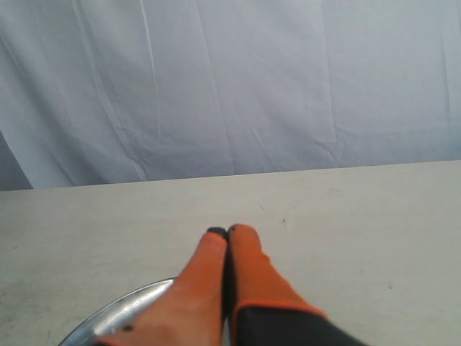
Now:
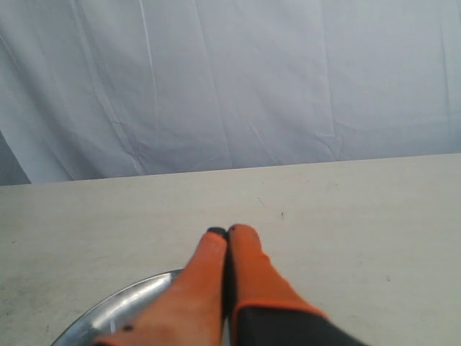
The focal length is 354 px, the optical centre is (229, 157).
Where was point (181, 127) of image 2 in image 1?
[183, 133]
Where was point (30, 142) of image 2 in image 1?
[33, 147]
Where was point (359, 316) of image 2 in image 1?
[361, 324]
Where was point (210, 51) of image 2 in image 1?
[212, 57]
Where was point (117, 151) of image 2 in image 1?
[119, 157]
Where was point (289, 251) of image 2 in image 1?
[291, 257]
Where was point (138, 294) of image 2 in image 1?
[140, 301]
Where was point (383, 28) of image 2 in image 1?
[384, 34]
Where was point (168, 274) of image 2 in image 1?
[170, 281]
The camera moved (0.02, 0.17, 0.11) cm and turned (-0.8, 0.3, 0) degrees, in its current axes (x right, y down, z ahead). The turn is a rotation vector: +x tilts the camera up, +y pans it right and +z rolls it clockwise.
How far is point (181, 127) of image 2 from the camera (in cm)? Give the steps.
Match in image 1: (183, 133)
Lens distortion: small
Without the rotation = (183, 133) rotated by (0.8, -0.3, 0) degrees = (181, 128)
Shift in y = 128 - 127 = 1 px, too small to triangulate
Depth ≈ 87.8 cm
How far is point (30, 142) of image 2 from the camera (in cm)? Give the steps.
Match in image 1: (33, 147)
Lens distortion: small
Without the rotation = (33, 147) rotated by (0.8, -0.3, 0) degrees = (30, 142)
Shift in x = 30 - 30 = 0 px, too small to triangulate
Depth ≈ 99.9 cm
